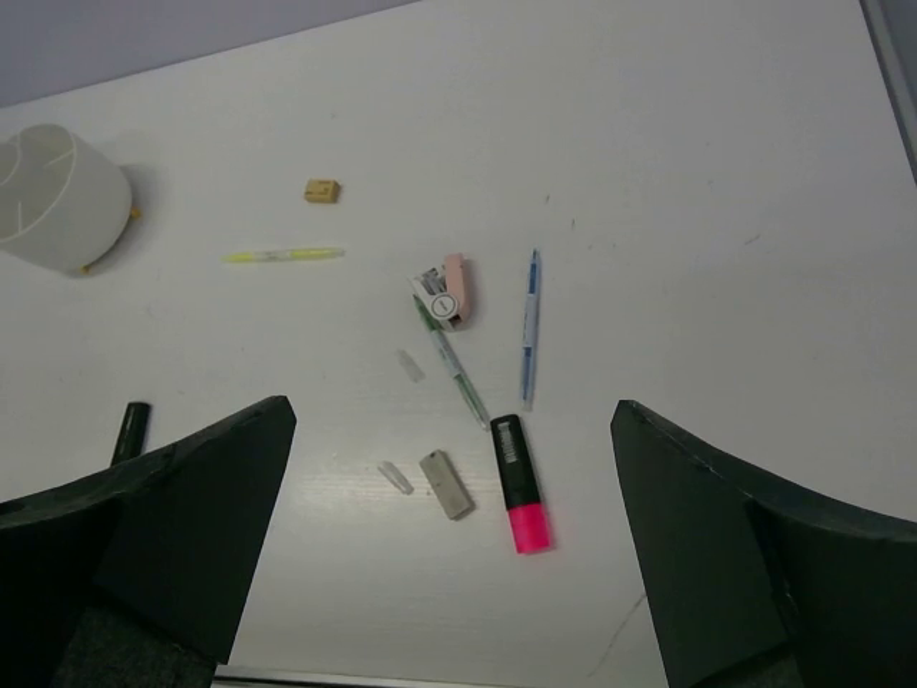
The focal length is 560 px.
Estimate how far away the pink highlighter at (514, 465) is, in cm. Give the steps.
True size ≈ 10.5 cm
Edge pixels: (503, 417), (536, 552)
Size in the image = √((536 - 503)² + (552 - 417)²) = 139 px
Distance = focal length × true size / size in the image = 560 × 10.5 / 139 = 42.3 cm
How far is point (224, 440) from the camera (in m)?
0.11
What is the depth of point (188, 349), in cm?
57.9
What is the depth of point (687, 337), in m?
0.45
